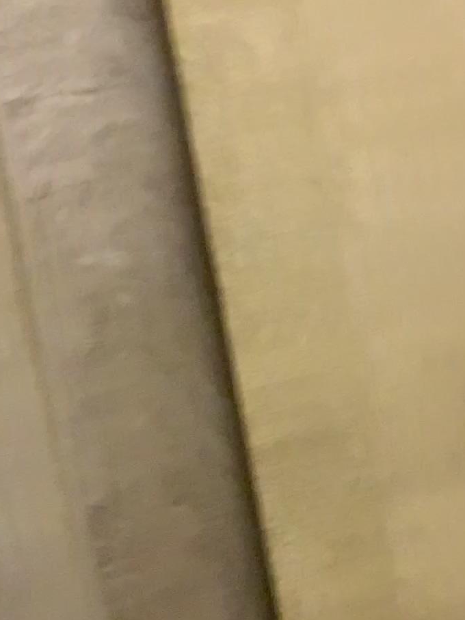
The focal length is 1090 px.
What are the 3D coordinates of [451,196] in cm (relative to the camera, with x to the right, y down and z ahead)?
(42, -22, 210)

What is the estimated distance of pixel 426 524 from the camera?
2.14m

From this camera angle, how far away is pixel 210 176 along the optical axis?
207 cm

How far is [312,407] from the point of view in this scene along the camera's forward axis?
2.11 m

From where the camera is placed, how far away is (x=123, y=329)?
2327mm

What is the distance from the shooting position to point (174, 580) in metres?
2.37

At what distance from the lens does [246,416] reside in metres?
2.10

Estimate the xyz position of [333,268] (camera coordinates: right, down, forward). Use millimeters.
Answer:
(195, -80, 2096)

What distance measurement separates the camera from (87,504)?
2.34 m

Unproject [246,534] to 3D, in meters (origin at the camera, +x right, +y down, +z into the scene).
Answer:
(0.03, 0.47, 2.25)

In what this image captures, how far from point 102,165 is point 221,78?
1.22 ft

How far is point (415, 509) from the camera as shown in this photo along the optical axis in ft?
7.01

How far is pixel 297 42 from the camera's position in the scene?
6.77ft
